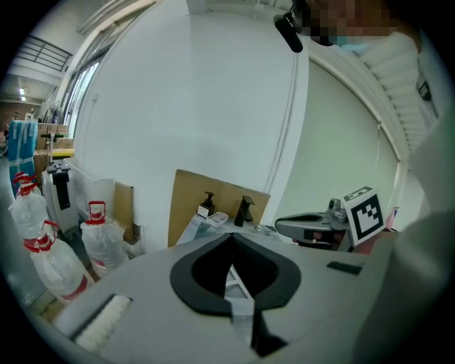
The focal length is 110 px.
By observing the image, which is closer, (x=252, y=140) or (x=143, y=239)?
(x=252, y=140)

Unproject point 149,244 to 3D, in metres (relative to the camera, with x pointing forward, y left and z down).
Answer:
(0.745, 0.717, 0.576)

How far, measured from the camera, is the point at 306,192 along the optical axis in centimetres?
81.0

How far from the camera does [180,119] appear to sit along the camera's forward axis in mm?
592

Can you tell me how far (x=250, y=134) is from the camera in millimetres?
618

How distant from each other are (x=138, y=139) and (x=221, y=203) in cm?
74.4

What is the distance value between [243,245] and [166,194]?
737mm

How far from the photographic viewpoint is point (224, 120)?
1.969ft

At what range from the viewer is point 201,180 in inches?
25.06

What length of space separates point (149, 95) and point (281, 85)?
3.121 feet

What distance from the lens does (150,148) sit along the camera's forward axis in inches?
24.38

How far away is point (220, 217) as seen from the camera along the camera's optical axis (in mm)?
558

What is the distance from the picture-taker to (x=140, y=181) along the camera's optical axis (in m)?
0.656

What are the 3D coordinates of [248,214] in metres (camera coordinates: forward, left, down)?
(0.492, -0.092, 0.167)

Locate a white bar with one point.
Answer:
[237,281]

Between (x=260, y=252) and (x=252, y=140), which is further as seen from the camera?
(x=252, y=140)

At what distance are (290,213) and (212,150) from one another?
801 mm

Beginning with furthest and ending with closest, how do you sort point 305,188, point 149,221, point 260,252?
point 305,188
point 149,221
point 260,252
